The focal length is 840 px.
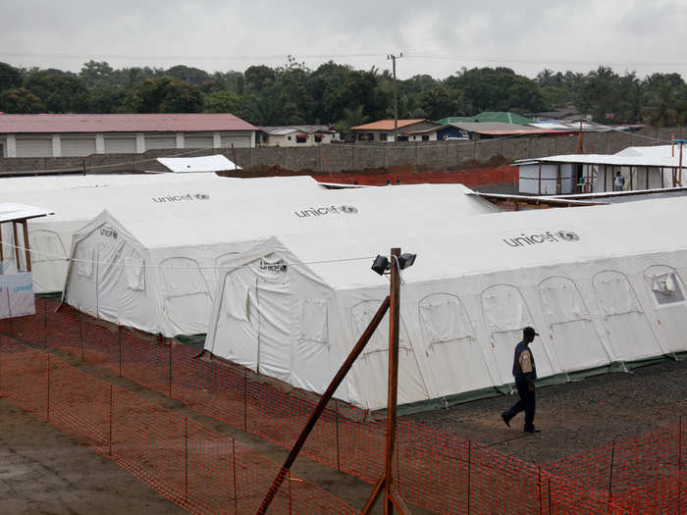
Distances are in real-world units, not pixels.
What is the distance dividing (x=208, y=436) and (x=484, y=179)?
150ft

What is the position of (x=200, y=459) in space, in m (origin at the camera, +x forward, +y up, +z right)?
(11.76, -2.83, -2.00)

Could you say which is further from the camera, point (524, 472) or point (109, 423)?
point (109, 423)

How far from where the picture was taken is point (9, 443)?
12688 mm

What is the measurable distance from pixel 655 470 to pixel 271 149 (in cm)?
4426

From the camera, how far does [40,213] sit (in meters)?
21.6

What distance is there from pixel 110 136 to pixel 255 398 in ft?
163

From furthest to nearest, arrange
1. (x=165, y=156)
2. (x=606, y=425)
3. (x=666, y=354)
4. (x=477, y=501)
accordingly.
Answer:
(x=165, y=156) > (x=666, y=354) > (x=606, y=425) > (x=477, y=501)

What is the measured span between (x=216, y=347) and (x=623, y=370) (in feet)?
26.1

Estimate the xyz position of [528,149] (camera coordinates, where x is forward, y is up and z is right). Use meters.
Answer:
(63.31, 8.14, 13.95)

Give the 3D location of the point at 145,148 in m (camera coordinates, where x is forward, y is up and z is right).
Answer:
(61.72, 8.01, -14.53)

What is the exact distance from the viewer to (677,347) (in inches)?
653

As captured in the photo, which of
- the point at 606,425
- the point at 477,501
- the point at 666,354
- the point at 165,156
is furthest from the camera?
the point at 165,156

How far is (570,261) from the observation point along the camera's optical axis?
643 inches

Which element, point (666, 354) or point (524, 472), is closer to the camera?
point (524, 472)

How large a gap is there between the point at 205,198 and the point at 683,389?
59.1ft

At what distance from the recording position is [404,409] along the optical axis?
1371 cm

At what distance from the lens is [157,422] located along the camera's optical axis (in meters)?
13.4

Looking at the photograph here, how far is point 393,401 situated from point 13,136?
53.6 m

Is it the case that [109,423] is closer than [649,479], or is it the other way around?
[649,479]

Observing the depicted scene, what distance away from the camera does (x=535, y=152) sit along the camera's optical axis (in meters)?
63.5

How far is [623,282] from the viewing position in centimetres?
1667

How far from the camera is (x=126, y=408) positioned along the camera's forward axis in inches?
561
